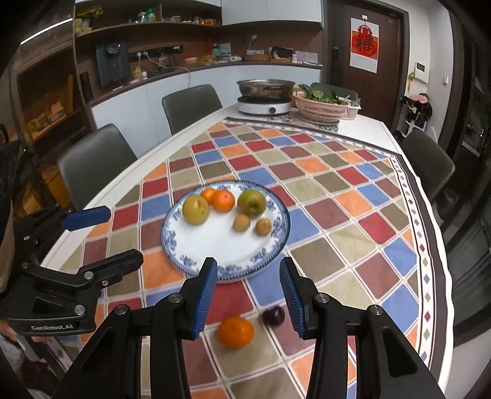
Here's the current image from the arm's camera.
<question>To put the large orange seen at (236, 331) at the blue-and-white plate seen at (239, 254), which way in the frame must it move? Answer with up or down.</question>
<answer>Up</answer>
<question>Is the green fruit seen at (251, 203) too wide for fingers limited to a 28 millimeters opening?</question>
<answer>Yes</answer>
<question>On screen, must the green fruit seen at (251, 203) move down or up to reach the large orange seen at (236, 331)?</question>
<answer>Down</answer>
